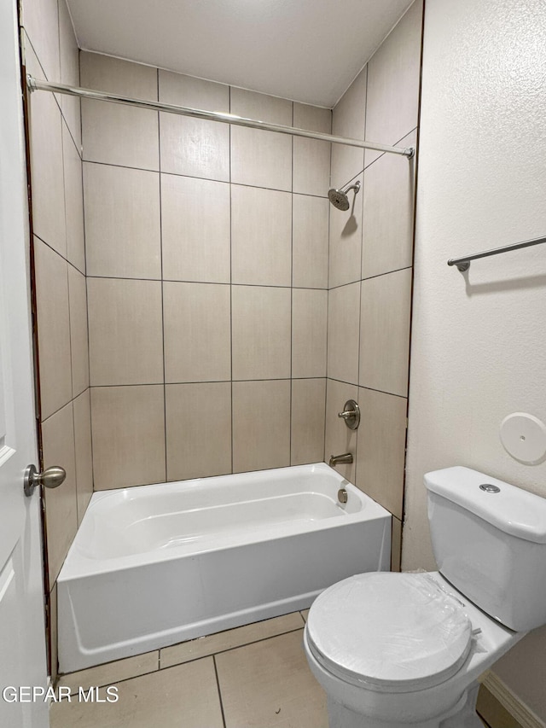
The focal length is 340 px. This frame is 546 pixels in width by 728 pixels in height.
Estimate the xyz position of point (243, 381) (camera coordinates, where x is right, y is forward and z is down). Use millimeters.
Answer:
(-170, 1964, 103)

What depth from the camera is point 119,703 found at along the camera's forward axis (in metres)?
1.11

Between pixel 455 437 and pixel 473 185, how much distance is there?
34.1 inches

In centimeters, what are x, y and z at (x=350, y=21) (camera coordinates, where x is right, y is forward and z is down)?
(32, 143, -144)

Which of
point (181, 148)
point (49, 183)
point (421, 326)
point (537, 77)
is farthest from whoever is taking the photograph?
point (181, 148)

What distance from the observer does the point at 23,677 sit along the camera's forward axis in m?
0.68

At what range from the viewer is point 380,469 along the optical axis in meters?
1.62

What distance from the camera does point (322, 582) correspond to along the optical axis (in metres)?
1.49

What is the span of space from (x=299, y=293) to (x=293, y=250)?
0.81 feet

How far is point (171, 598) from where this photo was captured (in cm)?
131

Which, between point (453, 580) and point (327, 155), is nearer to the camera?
point (453, 580)

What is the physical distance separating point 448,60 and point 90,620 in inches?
93.8

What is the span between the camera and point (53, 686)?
1152 mm

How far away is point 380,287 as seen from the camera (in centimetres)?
160

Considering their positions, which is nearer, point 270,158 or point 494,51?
point 494,51

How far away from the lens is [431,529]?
1123 mm

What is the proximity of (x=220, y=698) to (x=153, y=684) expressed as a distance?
0.79ft

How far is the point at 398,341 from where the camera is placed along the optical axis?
148 cm

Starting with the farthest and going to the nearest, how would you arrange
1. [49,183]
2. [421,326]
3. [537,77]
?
1. [421,326]
2. [49,183]
3. [537,77]

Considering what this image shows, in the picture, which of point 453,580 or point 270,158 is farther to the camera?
point 270,158

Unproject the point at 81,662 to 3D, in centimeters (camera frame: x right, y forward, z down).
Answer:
(-69, 122, 107)

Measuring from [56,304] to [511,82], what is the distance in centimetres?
161

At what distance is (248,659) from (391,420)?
1086mm
